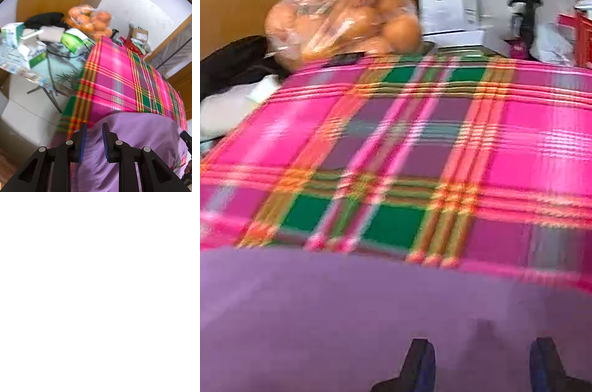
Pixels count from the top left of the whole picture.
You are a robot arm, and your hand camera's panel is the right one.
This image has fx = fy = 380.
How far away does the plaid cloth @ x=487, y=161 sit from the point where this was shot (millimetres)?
264 millimetres
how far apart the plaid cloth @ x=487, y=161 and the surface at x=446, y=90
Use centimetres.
11.9 centimetres
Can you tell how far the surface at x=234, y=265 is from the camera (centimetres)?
23.1 centimetres
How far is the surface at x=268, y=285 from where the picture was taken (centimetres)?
21.1 centimetres
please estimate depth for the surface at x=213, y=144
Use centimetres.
67.2 centimetres
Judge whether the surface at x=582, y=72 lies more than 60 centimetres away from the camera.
no
